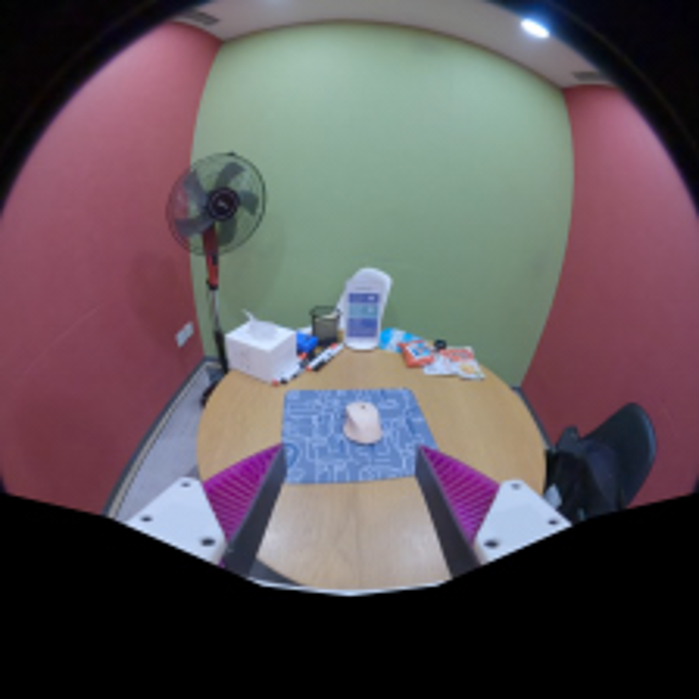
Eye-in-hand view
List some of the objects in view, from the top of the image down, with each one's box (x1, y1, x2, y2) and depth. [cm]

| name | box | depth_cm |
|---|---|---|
| black standing fan | [165, 153, 265, 374] | 85.7 |
| white tabletop device | [340, 268, 390, 350] | 75.6 |
| black mesh pen holder | [312, 306, 340, 346] | 77.4 |
| white tissue box | [225, 325, 300, 381] | 60.3 |
| blue packet | [378, 328, 421, 353] | 88.3 |
| red snack packet | [399, 340, 434, 368] | 76.9 |
| marker pen | [306, 343, 343, 371] | 75.2 |
| blue mouse pad | [281, 390, 437, 484] | 53.2 |
| beige computer mouse | [343, 403, 381, 443] | 49.9 |

